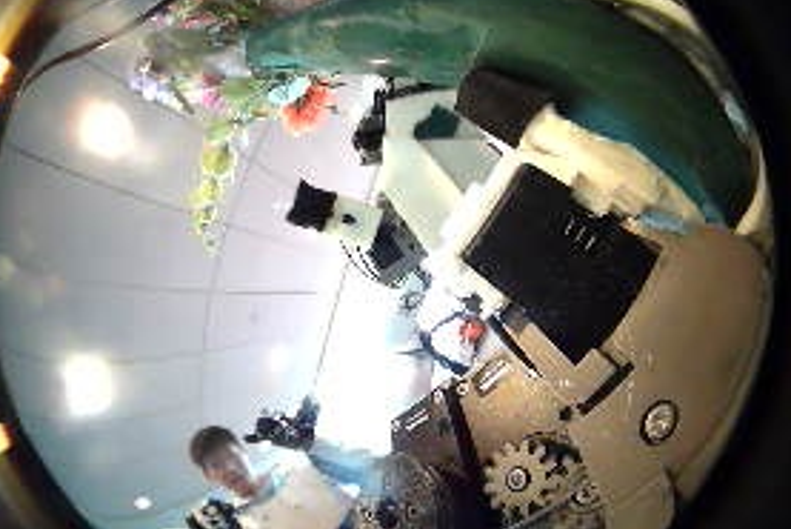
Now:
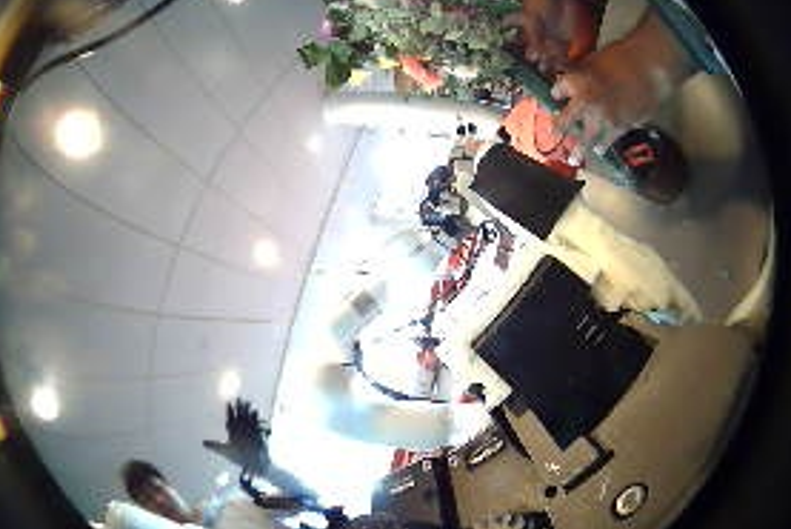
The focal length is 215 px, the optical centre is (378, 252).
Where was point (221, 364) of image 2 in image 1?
[272, 337]
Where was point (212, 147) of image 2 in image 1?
[252, 125]
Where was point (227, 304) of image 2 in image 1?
[276, 279]
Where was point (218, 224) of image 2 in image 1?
[264, 202]
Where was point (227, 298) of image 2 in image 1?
[276, 273]
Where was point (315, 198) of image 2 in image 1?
[358, 170]
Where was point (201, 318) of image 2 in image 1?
[252, 294]
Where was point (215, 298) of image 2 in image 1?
[265, 274]
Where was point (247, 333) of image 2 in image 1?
[296, 305]
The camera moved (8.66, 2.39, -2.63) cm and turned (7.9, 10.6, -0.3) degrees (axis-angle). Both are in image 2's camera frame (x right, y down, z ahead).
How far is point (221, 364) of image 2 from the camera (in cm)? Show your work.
Same point in image 1: (272, 337)
Lens distortion: too large to triangulate
Estimated depth ≈ 175.9 cm
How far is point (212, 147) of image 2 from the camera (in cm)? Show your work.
Same point in image 1: (252, 125)
Lens distortion: too large to triangulate
Estimated depth ≈ 145.1 cm
